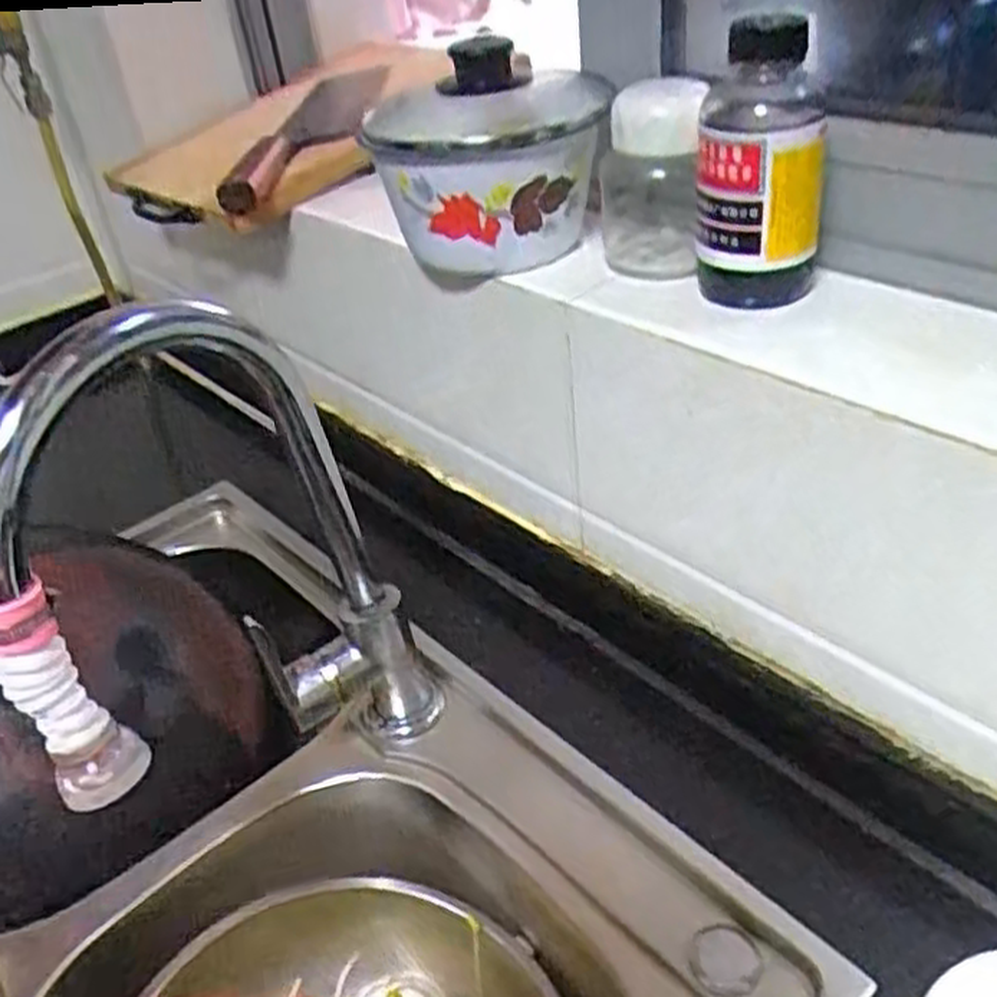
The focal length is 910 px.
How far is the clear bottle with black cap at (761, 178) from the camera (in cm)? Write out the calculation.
Edges: (768, 13), (753, 309)
Actual size ~ 16.0 cm
Size in pixels = sqrt((768 - 753)**2 + (309 - 13)**2) = 296 px
Depth = focal length * actual size / size in pixels = 910 * 16.0 / 296 = 49.2 cm
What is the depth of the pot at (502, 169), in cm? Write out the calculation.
Edges: (359, 137), (599, 137)
Actual size ~ 15.8 cm
Size in pixels = 599 - 359 = 240 px
Depth = focal length * actual size / size in pixels = 910 * 15.8 / 240 = 59.9 cm
